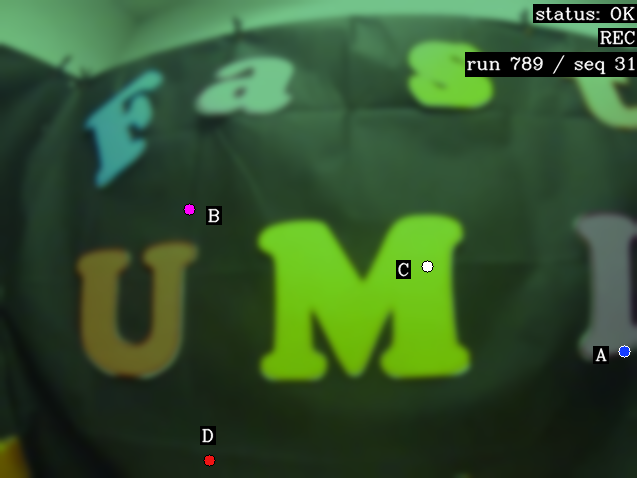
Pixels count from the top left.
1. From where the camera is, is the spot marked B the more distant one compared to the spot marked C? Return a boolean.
True
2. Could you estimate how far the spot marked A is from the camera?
0.510 meters.
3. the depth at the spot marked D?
0.592 meters.
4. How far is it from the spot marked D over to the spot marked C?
0.586 meters.
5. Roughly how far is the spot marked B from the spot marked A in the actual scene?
0.916 meters.
